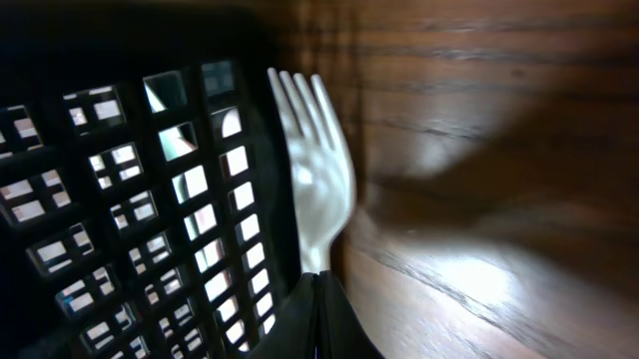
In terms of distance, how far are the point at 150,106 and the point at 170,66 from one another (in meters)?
0.010

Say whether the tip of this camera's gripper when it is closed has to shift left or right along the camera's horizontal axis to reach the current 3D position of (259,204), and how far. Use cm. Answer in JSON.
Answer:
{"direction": "left", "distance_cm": 1.9}

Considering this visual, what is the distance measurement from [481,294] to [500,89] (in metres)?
0.054

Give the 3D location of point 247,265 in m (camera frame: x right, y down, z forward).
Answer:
(-0.024, 0.030, 0.112)

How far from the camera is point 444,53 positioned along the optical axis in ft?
0.224

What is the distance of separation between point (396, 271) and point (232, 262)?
0.176ft

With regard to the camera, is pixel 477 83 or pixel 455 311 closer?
pixel 477 83

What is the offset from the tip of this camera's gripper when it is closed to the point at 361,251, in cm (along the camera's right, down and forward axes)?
(1.6, -0.9, 1.7)

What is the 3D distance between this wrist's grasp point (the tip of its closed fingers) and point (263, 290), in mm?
34

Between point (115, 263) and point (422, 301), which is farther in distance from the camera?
point (422, 301)

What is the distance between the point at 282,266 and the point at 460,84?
90 mm

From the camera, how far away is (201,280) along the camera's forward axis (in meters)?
0.097

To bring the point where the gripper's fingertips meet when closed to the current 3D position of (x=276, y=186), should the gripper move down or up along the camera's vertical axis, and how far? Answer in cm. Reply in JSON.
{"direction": "up", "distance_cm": 3.2}

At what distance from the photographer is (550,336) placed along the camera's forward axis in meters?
0.078

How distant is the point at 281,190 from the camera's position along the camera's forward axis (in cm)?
11.2

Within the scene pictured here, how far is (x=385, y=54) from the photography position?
0.254 ft

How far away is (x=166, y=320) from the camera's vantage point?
89 millimetres

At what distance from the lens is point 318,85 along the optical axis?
0.305ft

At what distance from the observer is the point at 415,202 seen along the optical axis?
0.291ft

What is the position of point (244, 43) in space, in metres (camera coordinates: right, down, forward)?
(-0.020, -0.038, 0.090)

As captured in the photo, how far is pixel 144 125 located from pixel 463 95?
0.070m

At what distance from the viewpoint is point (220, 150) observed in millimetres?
91

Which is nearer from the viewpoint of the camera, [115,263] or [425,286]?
[115,263]

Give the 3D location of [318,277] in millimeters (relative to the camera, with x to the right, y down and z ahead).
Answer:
(0, 28, 92)

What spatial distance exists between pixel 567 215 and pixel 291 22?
0.083 meters
